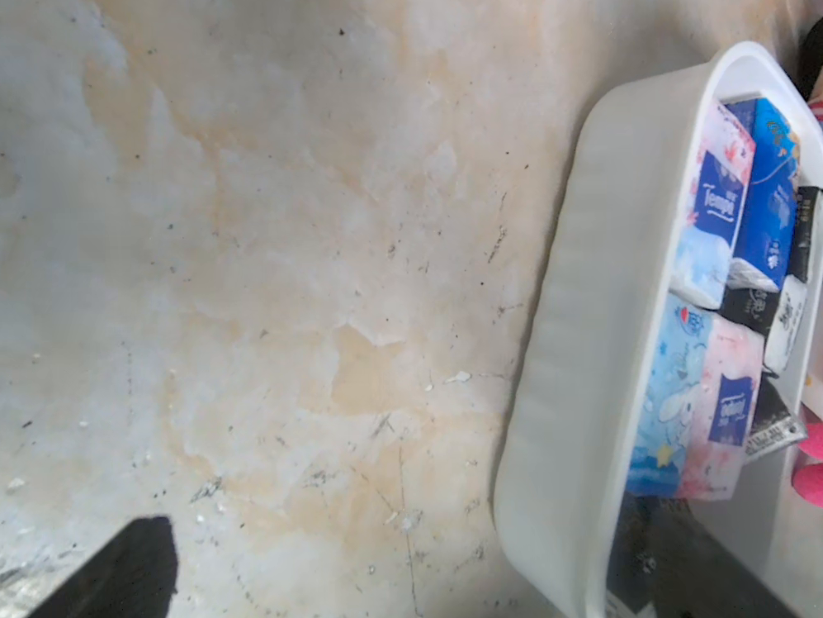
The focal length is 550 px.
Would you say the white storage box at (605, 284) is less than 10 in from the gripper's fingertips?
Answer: Yes
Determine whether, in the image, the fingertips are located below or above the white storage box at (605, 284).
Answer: Below
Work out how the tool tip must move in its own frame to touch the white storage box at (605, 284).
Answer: Right 2.7 in, down 1.0 in, forward 4.7 in
